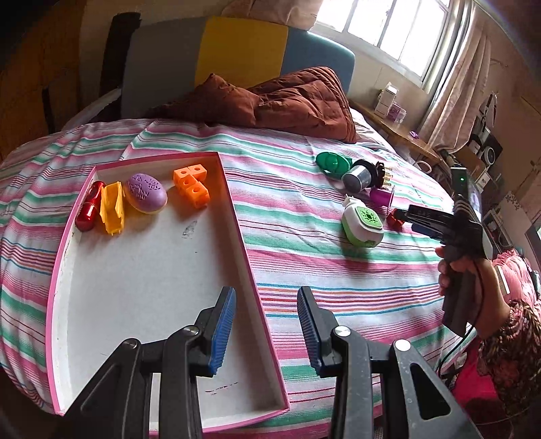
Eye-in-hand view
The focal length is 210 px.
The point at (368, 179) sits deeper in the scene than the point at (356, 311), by 0.132 meters.
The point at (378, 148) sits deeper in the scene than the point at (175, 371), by 0.499 meters.
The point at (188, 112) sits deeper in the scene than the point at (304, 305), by 0.257 meters.
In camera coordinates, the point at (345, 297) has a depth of 0.203 meters.
